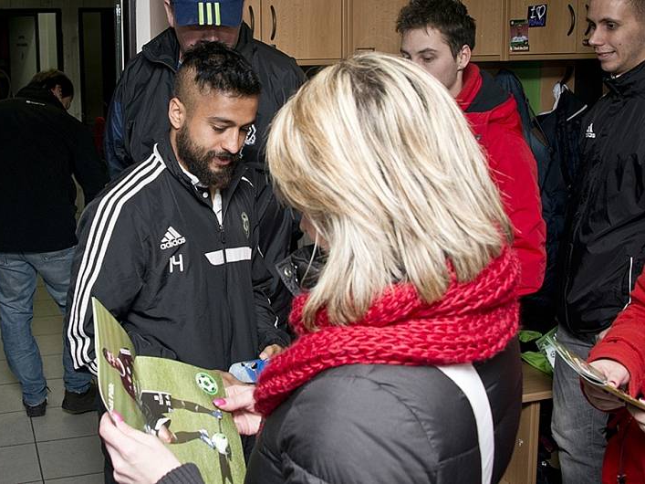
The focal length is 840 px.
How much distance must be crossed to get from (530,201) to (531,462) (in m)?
1.12

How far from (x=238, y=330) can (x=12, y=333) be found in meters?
2.55

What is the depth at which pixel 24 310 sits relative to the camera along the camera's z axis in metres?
4.36

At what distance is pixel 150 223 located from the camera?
2.11 m

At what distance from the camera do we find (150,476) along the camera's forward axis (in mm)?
1289

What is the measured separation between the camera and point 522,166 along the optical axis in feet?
9.05

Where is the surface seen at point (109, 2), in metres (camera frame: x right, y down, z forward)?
(-2.60, -2.93, 10.24)

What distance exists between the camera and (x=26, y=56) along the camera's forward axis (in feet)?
36.3

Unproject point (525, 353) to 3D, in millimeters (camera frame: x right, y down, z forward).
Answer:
(811, 446, 3364)

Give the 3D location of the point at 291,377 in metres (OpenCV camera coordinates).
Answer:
(-0.04, 0.19, 1.18)

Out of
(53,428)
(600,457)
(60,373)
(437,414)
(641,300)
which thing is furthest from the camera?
(60,373)

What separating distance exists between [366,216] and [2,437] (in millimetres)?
3554

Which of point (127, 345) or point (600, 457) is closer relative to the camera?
point (127, 345)

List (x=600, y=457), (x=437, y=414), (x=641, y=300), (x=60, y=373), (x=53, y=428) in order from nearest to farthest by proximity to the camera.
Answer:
(x=437, y=414), (x=641, y=300), (x=600, y=457), (x=53, y=428), (x=60, y=373)

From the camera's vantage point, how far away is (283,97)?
2866mm

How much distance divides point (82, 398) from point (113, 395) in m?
3.32

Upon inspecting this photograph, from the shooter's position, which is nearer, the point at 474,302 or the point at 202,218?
the point at 474,302

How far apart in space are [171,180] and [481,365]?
3.94 feet

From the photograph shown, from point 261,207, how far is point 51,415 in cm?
257

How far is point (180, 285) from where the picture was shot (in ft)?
7.01

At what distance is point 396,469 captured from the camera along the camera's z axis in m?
1.09

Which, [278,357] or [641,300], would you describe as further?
[641,300]

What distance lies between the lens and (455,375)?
3.81ft
